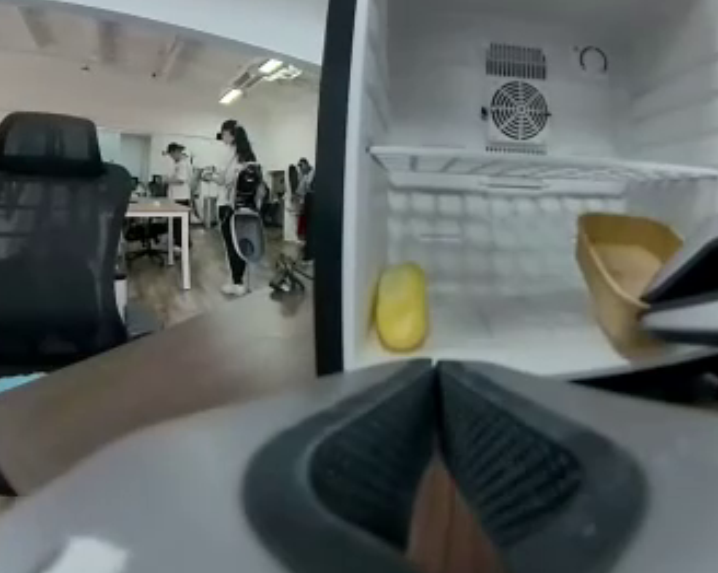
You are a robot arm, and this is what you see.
The container at 622,274 or the spot at 320,208, farther from camera?
The container at 622,274.

Tell me: the spot at 217,294 or the spot at 368,219, which is nearer the camera?
The spot at 368,219.

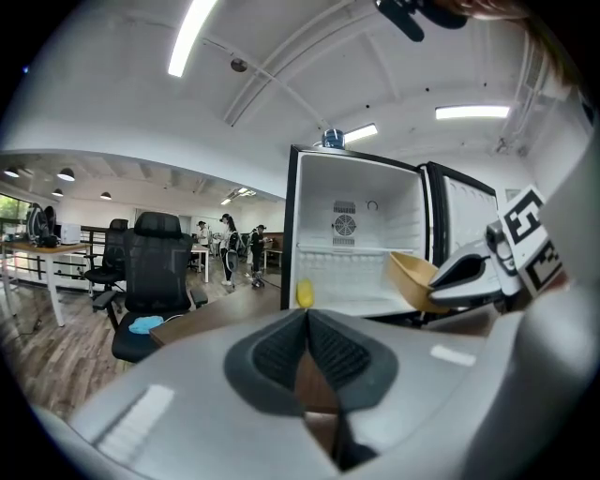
The container at 412,278 or the spot at 308,244, farther from camera?
The spot at 308,244.

Tell me: the spot at 307,307 or the spot at 323,293, which is nearer the camera?
The spot at 307,307.

